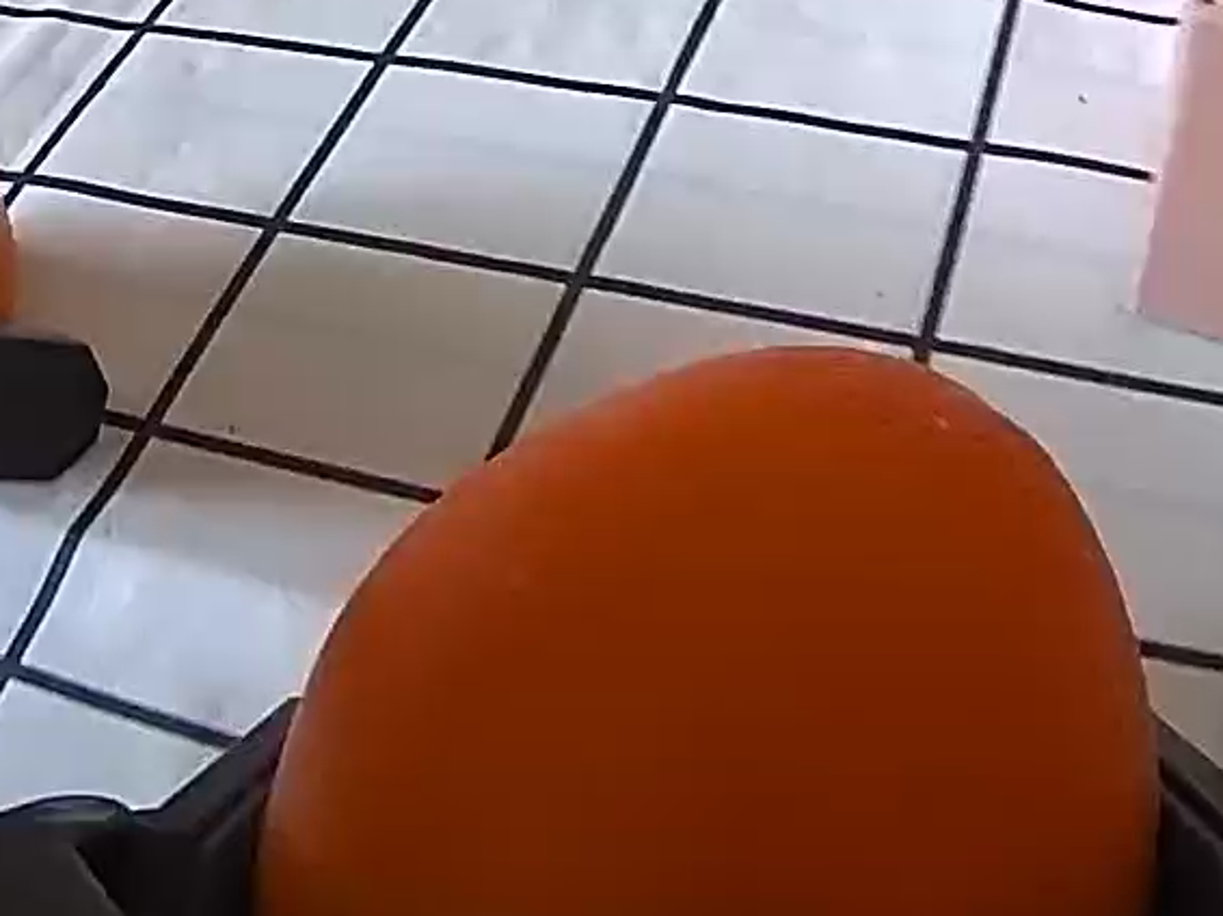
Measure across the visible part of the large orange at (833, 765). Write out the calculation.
Actual size ~ 5.7 cm
Endpoints: (279, 765), (1152, 765)
Apparent size = 1152 - 279 = 873 px
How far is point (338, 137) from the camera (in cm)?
24.0
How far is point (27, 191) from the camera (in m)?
0.24
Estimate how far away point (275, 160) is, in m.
0.24
